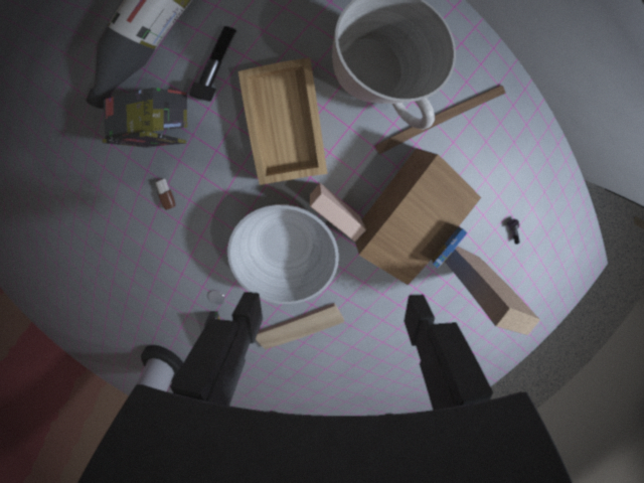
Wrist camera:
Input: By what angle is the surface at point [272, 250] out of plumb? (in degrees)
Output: 89
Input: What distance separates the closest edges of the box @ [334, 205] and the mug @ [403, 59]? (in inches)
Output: 3.7
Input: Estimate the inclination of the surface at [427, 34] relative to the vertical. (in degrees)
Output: 2
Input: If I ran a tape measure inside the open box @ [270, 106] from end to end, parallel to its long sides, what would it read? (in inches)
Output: 4.1
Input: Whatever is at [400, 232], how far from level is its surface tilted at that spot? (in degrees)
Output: 0
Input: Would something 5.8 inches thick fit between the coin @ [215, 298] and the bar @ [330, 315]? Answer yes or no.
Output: no
